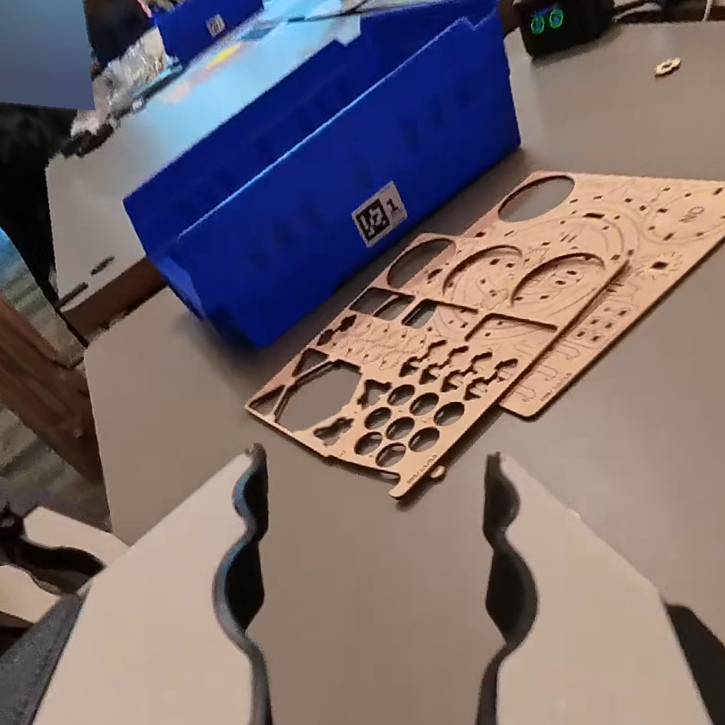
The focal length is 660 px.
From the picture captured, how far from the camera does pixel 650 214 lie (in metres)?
0.404

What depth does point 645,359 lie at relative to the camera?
31.8cm

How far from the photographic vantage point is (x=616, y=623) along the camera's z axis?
81 mm

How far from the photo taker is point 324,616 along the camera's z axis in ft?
0.934

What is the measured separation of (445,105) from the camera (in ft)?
1.709

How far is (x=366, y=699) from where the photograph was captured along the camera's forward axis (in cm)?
24.0

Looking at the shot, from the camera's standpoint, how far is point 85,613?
84mm

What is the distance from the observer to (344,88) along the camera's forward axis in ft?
2.250

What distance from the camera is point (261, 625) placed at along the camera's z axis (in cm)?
29.8
